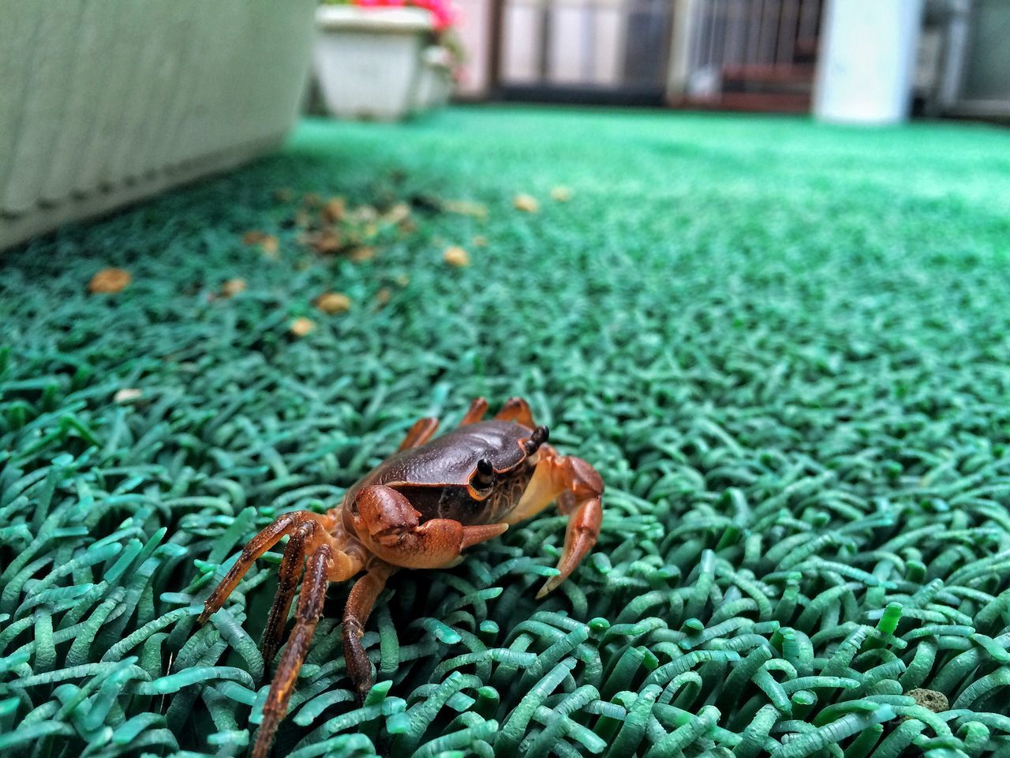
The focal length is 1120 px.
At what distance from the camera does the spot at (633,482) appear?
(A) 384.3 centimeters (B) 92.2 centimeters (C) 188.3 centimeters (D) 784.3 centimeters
B
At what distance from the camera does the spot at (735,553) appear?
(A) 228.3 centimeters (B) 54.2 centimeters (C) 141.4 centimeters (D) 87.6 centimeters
D
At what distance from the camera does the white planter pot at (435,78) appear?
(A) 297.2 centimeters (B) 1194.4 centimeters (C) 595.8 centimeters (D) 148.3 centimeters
A
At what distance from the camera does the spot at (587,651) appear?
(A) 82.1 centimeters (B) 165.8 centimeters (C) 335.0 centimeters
A
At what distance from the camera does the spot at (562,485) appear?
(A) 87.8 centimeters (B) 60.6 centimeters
A
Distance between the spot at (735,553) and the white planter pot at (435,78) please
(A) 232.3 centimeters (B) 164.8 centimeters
A
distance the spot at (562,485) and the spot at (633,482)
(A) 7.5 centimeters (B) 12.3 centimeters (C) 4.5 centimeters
A
